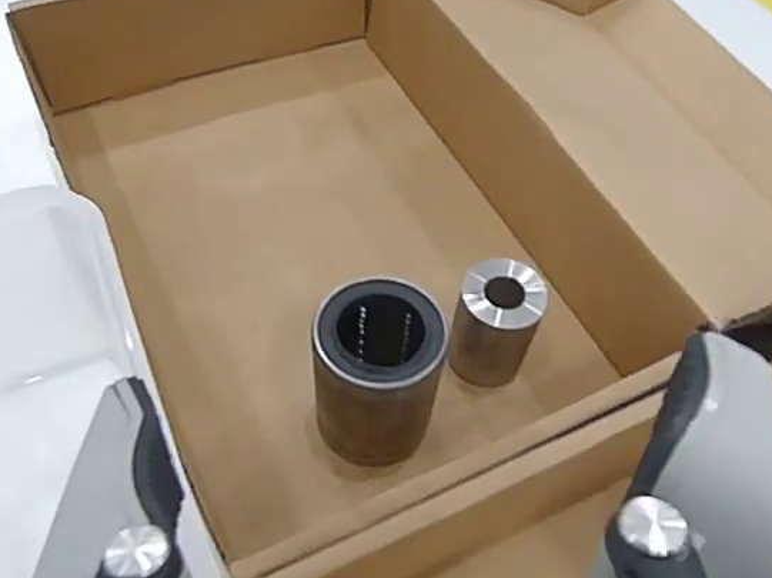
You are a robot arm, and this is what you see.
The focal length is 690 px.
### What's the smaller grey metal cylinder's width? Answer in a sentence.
Side to side, the width of the smaller grey metal cylinder is about 36 millimetres.

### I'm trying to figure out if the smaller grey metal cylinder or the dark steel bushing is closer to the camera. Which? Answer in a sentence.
For the smaller grey metal cylinder versus the dark steel bushing, closer to the camera is the dark steel bushing.

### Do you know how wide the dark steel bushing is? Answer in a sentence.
The span of the dark steel bushing from edge to edge is 47 millimetres.

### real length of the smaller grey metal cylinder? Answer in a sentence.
The span of the smaller grey metal cylinder along its longest direction is 61 millimetres.

